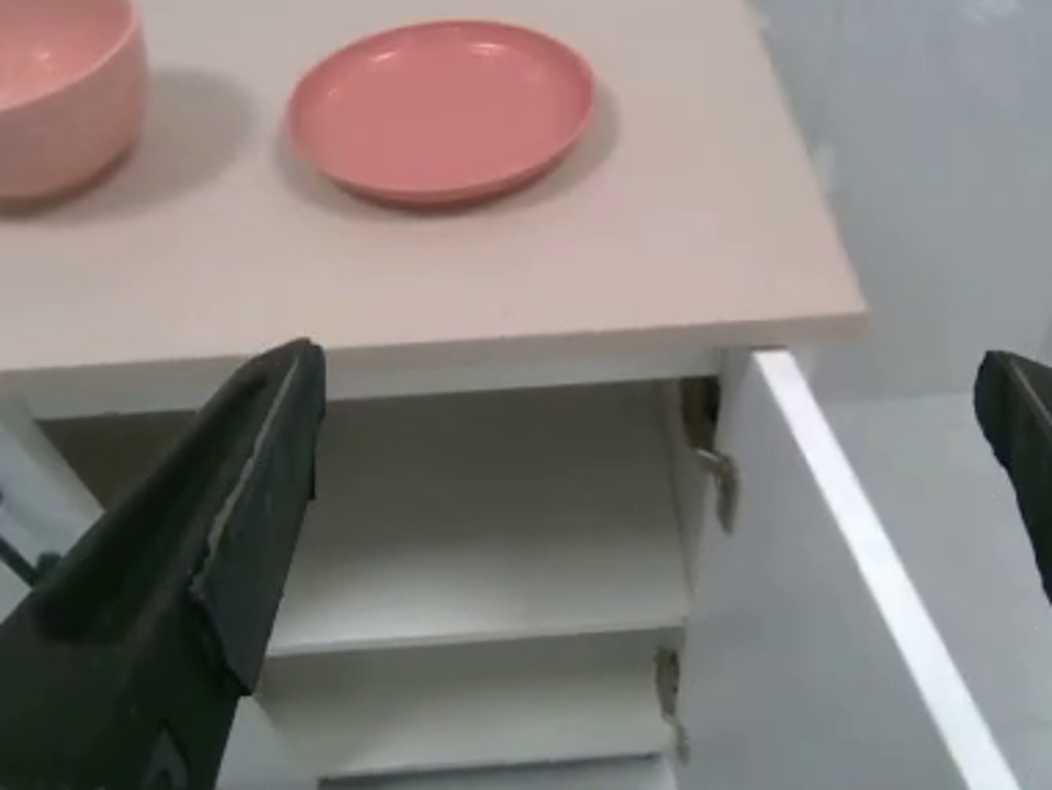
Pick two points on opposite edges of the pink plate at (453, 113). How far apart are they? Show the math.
Real size ~ 16.7 cm
Edge pixels: (288, 113), (592, 113)
Apparent size = 592 - 288 = 304 px
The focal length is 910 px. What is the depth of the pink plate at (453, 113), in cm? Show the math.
Distance from the camera = focal length * real size / apparent size = 910 * 16.7 / 304 = 50.0 cm
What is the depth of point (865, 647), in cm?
37.1
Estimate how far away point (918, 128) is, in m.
1.034
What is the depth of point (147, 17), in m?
0.617
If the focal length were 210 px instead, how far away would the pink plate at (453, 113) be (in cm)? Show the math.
Distance from the camera = focal length * real size / apparent size = 210 * 16.7 / 304 = 11.5 cm
